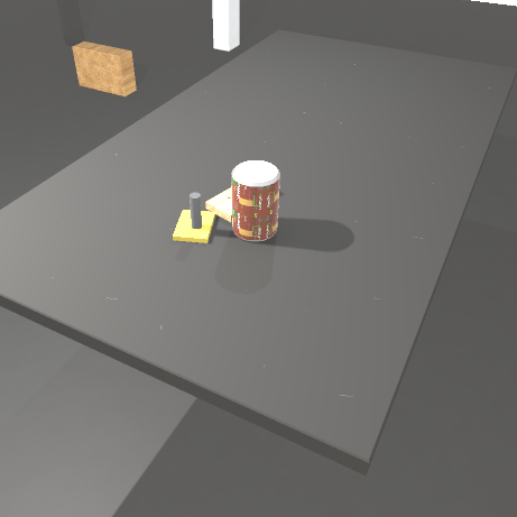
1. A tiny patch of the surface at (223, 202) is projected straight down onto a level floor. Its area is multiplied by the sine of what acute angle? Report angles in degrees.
90
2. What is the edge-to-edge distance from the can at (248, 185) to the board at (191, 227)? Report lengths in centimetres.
3.3
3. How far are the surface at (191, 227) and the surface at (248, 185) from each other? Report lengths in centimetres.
13.7
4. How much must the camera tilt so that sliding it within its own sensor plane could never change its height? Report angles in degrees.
50
